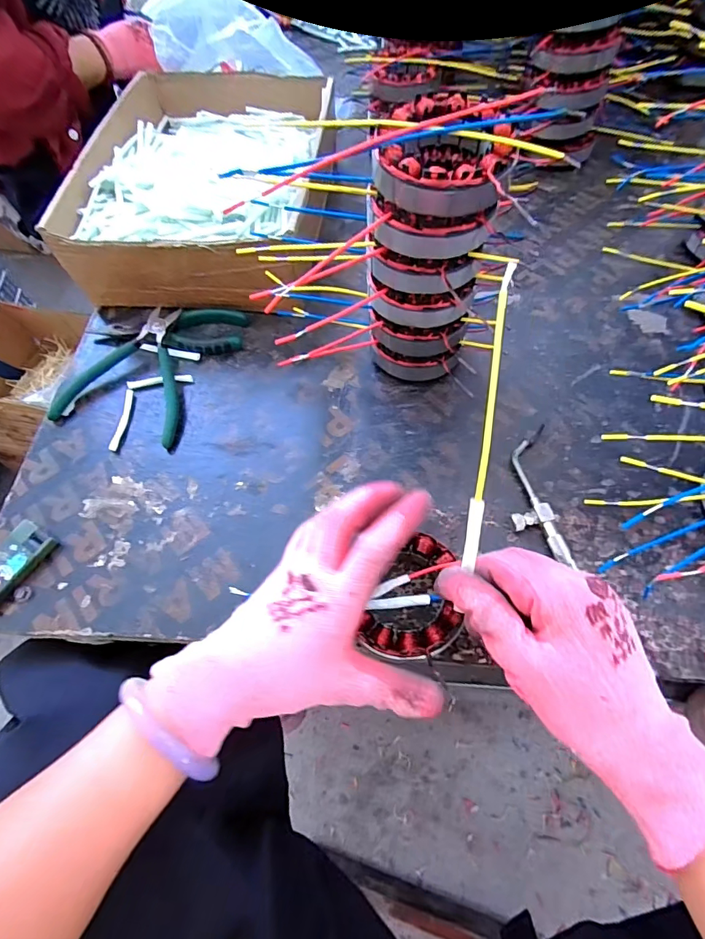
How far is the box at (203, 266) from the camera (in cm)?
52.7
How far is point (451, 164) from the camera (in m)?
0.269
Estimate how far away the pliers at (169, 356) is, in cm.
44.9
